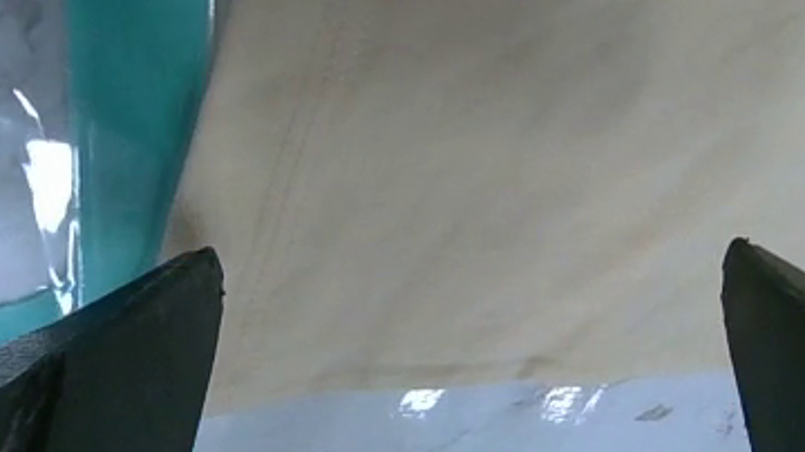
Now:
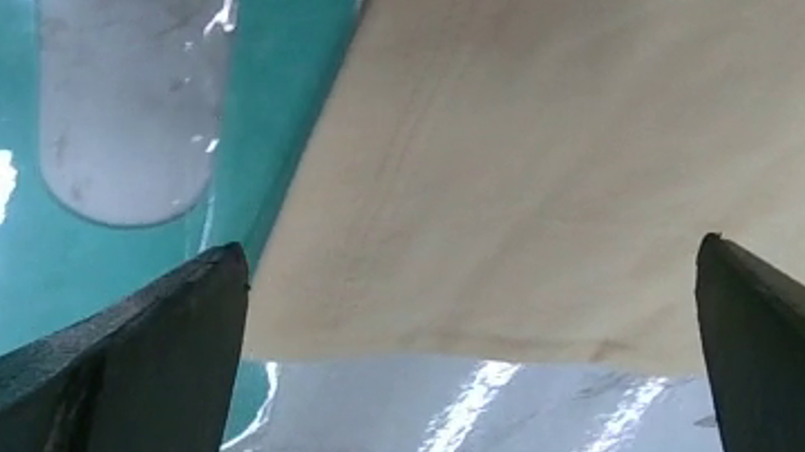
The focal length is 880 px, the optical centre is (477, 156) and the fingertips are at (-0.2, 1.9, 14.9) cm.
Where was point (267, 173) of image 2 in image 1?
[136, 238]
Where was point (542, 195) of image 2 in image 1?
[443, 228]
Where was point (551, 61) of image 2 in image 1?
[434, 93]
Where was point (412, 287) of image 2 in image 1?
[316, 331]
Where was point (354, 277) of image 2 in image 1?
[249, 331]
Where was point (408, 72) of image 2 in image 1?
[273, 122]
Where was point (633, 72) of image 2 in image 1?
[528, 94]
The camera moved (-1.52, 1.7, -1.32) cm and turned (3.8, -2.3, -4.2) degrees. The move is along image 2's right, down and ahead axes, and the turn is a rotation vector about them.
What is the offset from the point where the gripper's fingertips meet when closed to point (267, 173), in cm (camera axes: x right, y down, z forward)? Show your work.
Match in image 1: (136, 238)
Lens distortion: small
Corrected for the turn = (136, 238) rotated by (-3.8, 2.3, 4.2) degrees = (167, 272)
Parallax in x = 167 - 267 = -100 px
Pixels from centre = 167 - 477 = -310 px
Depth = (focal length × move right - pixels from centre × move ahead) / parallax = (880 × (-1.52) - (-310) × (-1.32)) / (-100) = (-1337.6 - 409.2) / (-100) = -1746.8 / (-100) = 17.5 cm
Right of the camera = (x - centre x) × depth / focal length = (267 - 477) × 17.5 / 880 = -4.2 cm
Down from the camera = (y - centre y) × depth / focal length = (173 - 156) × 17.5 / 880 = 0.3 cm
Offset = (right, down, depth) - fingertips = (-4.2, 0.3, 17.5) - (-0.2, 1.9, 14.9) = (-4.0, -1.6, 2.6) cm
Between the fingers? no
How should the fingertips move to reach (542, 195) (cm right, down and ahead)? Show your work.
Match in image 1: (443, 228)
Lens distortion: small
Corrected for the turn = (443, 228) rotated by (-3.8, 2.3, 4.2) degrees = (471, 286)
Parallax in y = 286 - 195 = 91 px
Pixels from centre = 286 - 156 = 130 px
Depth = (focal length × move down - pixels from centre × move ahead) / parallax = (880 × 1.7 - 130 × (-1.32)) / 91 = (1496 - (-171.6)) / 91 = 1667.6 / 91 = 18.3 cm
Right of the camera = (x - centre x) × depth / focal length = (542 - 477) × 18.3 / 880 = 1.4 cm
Down from the camera = (y - centre y) × depth / focal length = (195 - 156) × 18.3 / 880 = 0.8 cm
Offset = (right, down, depth) - fingertips = (1.4, 0.8, 18.3) - (-0.2, 1.9, 14.9) = (1.6, -1.1, 3.4) cm
Between the fingers? no
